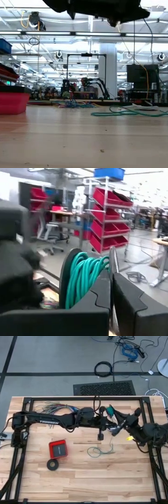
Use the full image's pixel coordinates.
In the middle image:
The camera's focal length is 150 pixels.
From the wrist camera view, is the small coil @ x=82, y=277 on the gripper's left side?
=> yes
